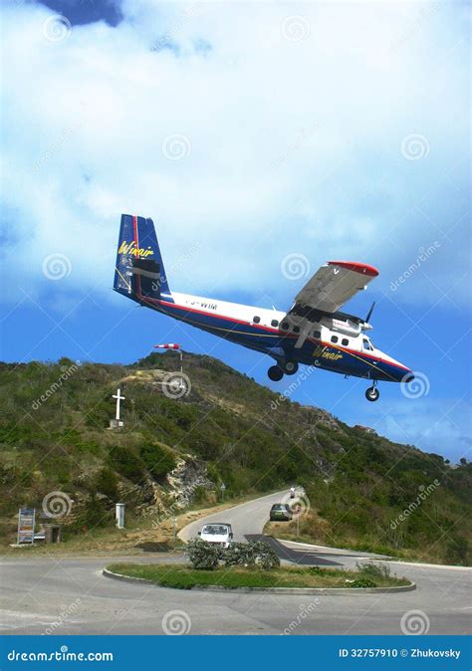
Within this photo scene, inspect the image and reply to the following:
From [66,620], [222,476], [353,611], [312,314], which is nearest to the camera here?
[66,620]

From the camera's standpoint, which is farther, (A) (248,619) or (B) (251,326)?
(B) (251,326)

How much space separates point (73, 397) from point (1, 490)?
2660 cm

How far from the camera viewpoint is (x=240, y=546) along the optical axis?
25.8 metres

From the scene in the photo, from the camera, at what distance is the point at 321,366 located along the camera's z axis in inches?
1213

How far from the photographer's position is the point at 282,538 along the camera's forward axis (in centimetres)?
4834

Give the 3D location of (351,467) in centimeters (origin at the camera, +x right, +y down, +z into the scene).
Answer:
(1209, 1386, 7738)

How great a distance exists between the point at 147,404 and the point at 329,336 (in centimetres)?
5094

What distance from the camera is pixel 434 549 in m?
53.0

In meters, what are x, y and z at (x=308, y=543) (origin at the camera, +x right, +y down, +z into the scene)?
(4.75, 13.66, 48.44)

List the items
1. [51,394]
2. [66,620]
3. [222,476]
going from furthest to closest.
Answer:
[222,476], [51,394], [66,620]

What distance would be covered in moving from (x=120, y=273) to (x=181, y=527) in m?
24.8

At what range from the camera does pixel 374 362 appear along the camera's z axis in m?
30.9

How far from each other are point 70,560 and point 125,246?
14032 mm

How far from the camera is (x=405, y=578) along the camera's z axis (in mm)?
27219

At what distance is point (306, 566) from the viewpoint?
89.9ft

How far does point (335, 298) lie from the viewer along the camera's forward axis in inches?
1148

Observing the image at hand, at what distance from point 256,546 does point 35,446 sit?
24.8m

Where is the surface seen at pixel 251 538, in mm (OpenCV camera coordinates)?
(947, 12435, 45188)

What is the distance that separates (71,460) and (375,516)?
24.6 metres

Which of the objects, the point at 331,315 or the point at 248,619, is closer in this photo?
the point at 248,619

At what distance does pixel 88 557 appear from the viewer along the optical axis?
115ft

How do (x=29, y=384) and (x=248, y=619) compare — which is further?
(x=29, y=384)
